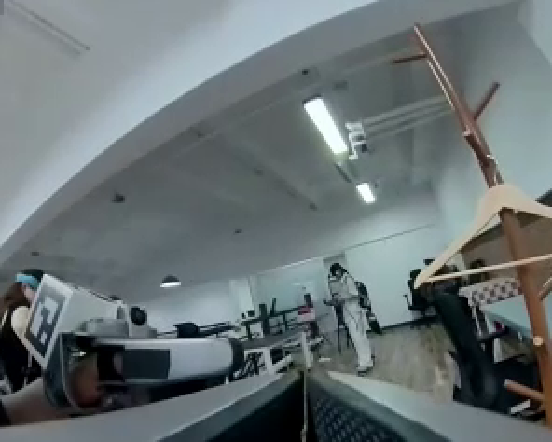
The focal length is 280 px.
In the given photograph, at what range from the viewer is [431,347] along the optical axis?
351.0cm

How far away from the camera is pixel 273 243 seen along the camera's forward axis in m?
5.888

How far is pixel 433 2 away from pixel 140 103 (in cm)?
150.5

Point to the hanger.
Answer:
(528, 219)

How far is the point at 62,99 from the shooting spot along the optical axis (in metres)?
2.049

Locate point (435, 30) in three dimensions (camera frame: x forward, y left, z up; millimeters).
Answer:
(1997, -1373, 1722)

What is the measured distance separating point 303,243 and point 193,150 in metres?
3.005

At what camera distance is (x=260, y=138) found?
12.041ft

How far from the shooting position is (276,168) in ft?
14.885

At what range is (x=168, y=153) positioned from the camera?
3.523 m

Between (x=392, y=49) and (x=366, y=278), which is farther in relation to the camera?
(x=366, y=278)

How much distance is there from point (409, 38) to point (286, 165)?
268.0 cm

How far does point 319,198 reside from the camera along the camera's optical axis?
5.764m

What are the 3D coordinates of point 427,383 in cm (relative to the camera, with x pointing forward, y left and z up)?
(237.3, -152.1, -167.2)

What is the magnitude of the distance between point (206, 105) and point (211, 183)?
3273 millimetres

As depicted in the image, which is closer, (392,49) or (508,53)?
(508,53)

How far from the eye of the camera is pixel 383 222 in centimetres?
526.2

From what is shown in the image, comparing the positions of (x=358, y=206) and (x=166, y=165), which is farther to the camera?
(x=358, y=206)
